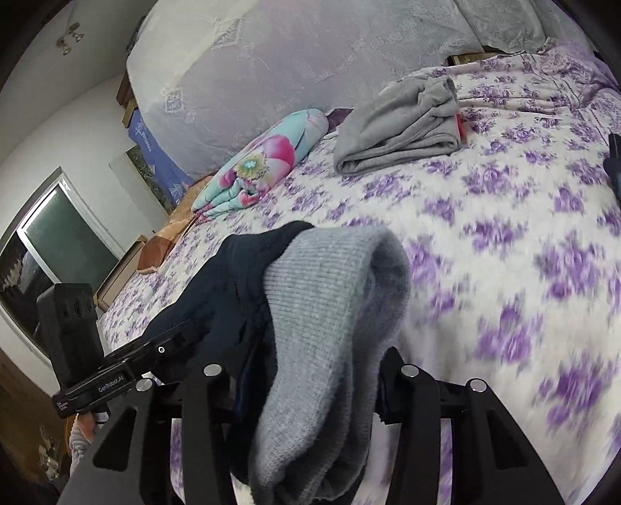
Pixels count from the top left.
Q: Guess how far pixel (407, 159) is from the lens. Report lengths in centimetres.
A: 34.8
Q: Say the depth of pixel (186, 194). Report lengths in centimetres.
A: 101.0
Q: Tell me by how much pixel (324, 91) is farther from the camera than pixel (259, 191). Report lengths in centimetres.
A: 8.8
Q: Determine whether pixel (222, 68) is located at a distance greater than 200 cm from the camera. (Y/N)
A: N
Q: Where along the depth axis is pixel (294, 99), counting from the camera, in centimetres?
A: 71.7
